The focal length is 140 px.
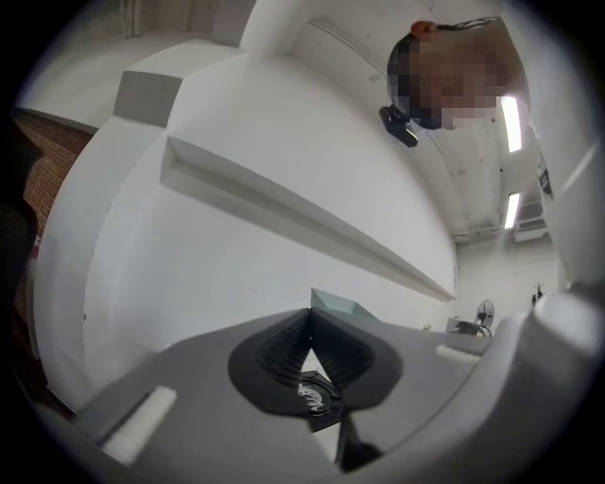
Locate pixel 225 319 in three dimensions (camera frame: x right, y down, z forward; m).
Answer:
(-0.333, 0.331, 0.519)

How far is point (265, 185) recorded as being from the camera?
58.3 centimetres

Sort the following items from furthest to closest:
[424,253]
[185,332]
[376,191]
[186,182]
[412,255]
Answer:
[424,253], [412,255], [376,191], [186,182], [185,332]

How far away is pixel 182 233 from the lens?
486mm

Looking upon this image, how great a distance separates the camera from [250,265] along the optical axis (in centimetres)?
60.7

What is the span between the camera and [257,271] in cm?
61.9

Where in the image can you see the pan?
(336, 305)

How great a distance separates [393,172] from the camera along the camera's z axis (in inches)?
42.91

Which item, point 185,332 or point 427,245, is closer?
point 185,332

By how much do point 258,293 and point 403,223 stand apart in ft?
3.775

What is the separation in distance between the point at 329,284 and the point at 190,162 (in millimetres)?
951

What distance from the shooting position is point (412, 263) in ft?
3.369

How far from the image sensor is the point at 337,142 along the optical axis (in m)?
0.776

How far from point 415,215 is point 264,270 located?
4.774 ft

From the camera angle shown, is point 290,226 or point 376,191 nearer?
point 290,226

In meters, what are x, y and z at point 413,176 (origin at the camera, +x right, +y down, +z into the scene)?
(1.327, -0.789, 1.387)

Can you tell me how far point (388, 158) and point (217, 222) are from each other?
4.724 ft

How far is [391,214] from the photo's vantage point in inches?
36.96
